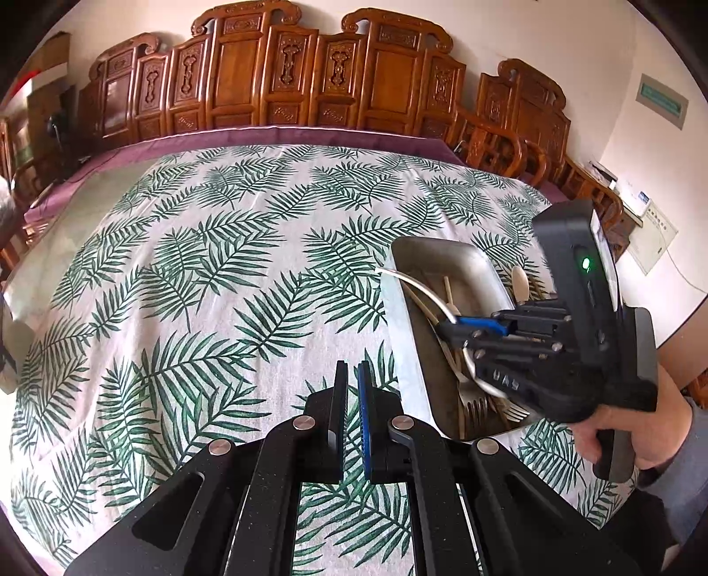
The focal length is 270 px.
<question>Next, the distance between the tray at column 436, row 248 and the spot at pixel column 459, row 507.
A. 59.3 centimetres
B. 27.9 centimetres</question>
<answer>B</answer>
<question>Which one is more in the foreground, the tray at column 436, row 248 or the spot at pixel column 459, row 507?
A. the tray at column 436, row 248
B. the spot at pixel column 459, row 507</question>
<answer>B</answer>
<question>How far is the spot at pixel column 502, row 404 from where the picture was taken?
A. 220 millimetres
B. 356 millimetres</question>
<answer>A</answer>
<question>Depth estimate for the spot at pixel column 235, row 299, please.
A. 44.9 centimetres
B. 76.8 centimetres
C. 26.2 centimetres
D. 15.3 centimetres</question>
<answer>C</answer>
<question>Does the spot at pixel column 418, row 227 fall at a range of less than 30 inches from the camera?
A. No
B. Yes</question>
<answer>B</answer>
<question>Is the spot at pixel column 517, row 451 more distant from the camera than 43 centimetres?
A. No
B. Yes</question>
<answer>A</answer>
